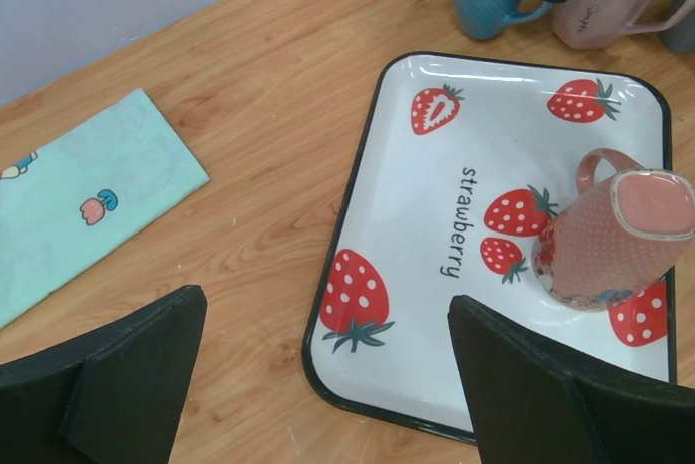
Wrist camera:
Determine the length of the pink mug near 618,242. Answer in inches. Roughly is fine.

The estimated length of the pink mug near 618,242 is 4 inches.

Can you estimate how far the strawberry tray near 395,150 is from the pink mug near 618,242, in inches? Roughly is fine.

The Euclidean distance from the pink mug near 618,242 to the strawberry tray near 395,150 measures 8 inches.

